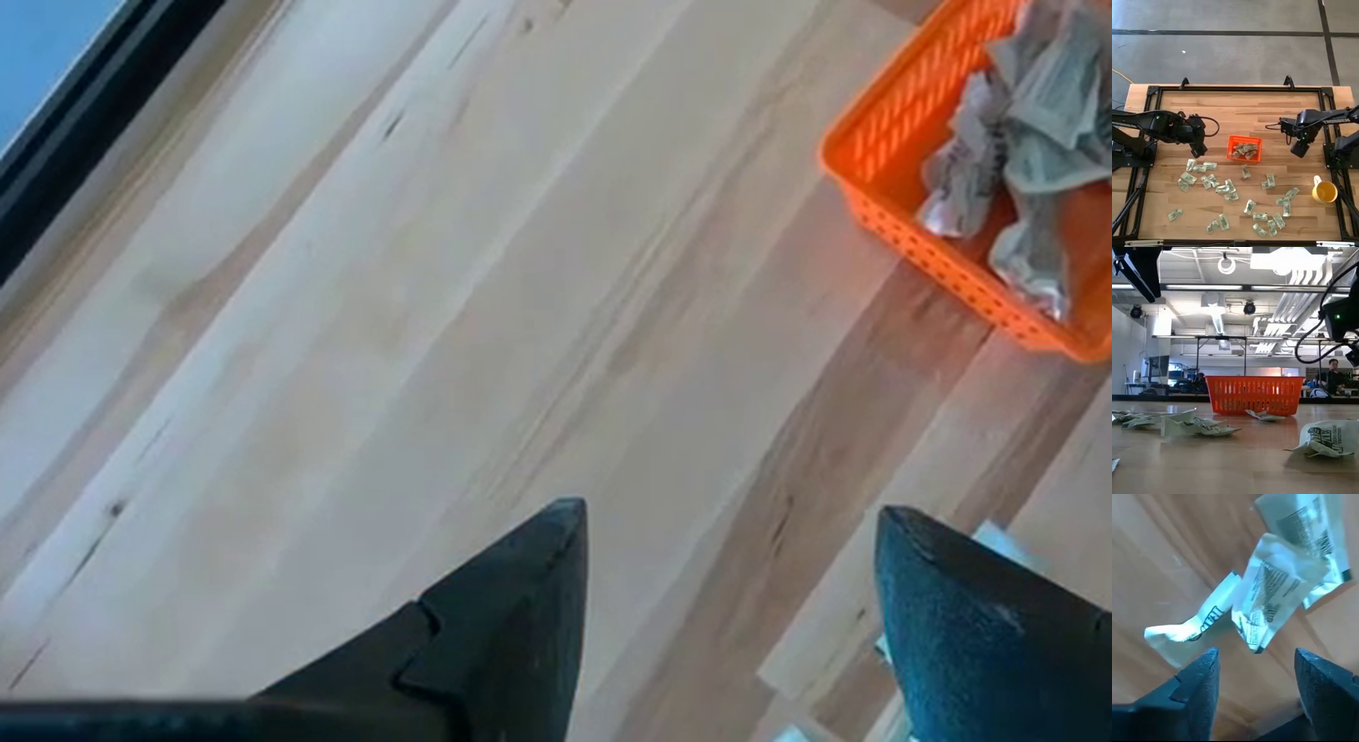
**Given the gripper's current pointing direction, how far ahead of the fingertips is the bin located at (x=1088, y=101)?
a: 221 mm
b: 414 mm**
a

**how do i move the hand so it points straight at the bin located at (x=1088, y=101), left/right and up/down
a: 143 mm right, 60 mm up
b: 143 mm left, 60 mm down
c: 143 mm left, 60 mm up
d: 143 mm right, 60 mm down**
a

